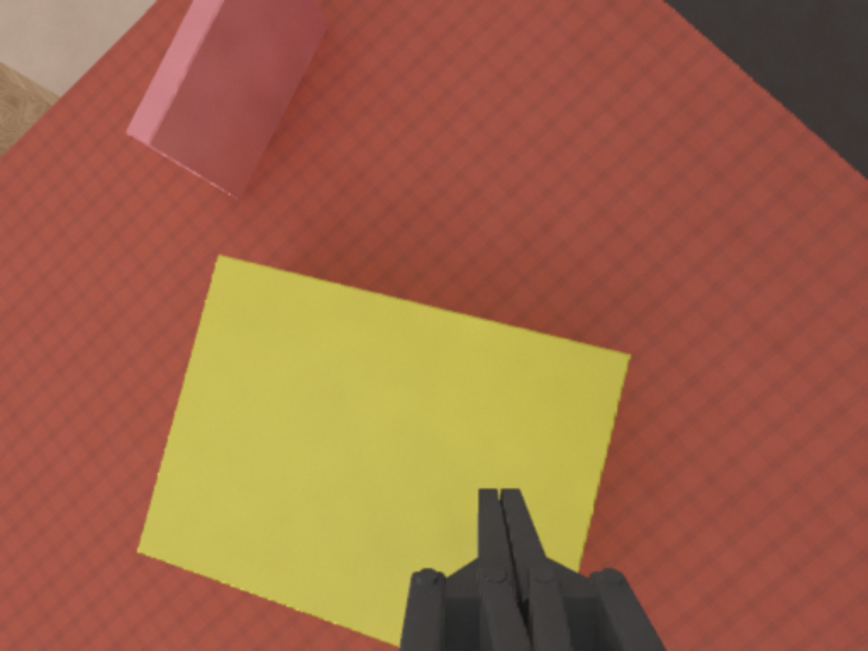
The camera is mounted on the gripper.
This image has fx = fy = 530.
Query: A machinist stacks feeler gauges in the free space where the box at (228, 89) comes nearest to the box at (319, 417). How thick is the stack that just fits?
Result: 2 inches
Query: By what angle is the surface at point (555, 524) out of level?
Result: 0°
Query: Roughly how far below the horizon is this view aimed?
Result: 80°
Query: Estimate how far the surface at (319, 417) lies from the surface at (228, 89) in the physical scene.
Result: 6 inches
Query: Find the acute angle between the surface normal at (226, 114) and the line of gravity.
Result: 90°
